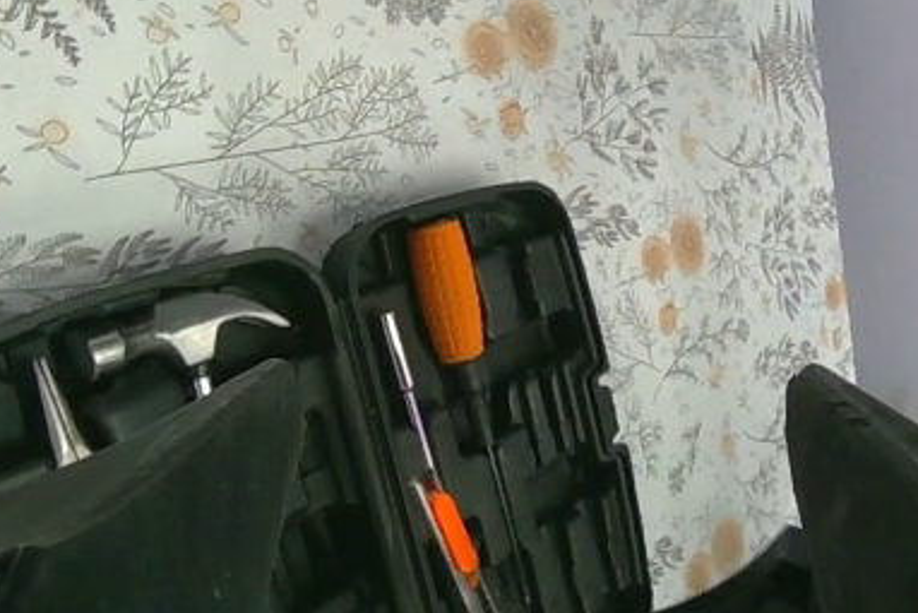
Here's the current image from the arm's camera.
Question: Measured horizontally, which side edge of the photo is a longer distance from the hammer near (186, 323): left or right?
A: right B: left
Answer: A

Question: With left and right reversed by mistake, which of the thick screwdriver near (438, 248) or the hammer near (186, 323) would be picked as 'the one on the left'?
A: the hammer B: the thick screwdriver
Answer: B

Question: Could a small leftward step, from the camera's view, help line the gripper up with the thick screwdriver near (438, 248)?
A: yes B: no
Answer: A

